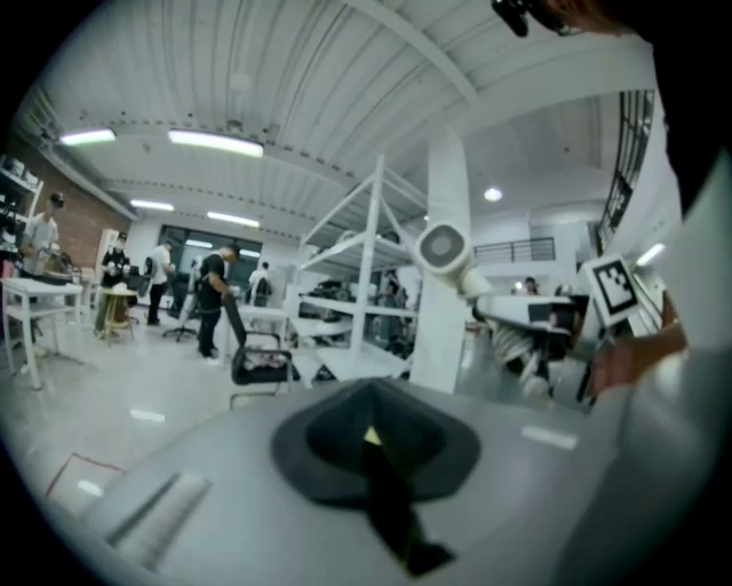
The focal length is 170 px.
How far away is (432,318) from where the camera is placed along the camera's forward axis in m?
1.04

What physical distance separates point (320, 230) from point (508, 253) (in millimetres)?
6686

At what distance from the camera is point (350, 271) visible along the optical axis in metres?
2.23

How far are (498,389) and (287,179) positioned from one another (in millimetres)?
4170

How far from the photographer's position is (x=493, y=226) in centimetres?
566.4

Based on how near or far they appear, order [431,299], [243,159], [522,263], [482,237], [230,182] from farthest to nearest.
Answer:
[482,237] > [522,263] > [230,182] > [243,159] > [431,299]

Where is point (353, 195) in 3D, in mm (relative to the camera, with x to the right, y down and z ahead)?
(-101, -743, 1198)

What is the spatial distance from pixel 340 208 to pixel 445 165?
0.94 meters

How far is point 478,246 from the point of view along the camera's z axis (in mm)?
6151

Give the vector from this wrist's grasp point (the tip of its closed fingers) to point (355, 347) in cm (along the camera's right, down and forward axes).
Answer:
(-7.4, 23.7, 78.8)

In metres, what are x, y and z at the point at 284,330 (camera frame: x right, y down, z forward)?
(-1.082, 0.482, 2.092)

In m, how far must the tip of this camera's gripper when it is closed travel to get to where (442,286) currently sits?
1.02

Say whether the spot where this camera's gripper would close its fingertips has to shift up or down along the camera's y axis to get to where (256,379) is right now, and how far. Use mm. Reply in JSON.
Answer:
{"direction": "down", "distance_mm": 547}

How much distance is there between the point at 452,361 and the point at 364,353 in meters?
0.71

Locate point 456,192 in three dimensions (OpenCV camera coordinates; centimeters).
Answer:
(64.1, -72.1, 105.3)

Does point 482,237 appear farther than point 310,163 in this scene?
Yes

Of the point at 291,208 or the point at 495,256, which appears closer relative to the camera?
the point at 291,208

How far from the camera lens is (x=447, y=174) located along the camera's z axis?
106.3 cm

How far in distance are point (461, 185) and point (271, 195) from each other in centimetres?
343.6

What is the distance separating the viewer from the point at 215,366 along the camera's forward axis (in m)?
1.68

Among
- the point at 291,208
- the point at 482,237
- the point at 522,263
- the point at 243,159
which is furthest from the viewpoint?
the point at 482,237

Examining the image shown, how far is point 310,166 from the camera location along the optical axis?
2.00 meters

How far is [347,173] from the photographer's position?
228.2 cm

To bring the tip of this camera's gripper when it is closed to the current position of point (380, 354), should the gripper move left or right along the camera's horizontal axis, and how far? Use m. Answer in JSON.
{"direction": "right", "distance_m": 0.104}

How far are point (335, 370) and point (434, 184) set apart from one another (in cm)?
150.9

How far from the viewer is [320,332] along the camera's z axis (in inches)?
56.50

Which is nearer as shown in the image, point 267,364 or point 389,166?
point 267,364
